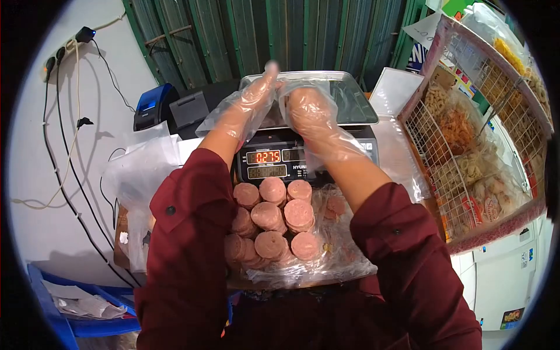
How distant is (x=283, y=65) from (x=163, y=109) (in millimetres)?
591

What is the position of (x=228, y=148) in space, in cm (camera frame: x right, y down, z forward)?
(-8.0, -4.4, 25.1)

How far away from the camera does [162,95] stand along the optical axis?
1.196 ft

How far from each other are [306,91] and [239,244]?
26.9 centimetres

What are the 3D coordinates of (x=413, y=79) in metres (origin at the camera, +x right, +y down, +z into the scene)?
(0.360, -0.274, 0.342)

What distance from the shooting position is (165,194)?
0.180 m

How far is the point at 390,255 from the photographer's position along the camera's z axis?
0.182 m

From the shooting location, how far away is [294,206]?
11.13 inches

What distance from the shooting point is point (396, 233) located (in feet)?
0.522

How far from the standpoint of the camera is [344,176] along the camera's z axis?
24.9cm

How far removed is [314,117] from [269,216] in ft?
0.567

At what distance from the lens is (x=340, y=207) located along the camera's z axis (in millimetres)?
378

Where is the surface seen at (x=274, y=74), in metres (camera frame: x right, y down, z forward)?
(-0.018, -0.189, 0.287)

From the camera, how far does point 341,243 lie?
346 millimetres

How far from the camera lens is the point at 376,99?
0.537m

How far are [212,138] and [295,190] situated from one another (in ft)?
0.547

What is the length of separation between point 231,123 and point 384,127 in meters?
0.479
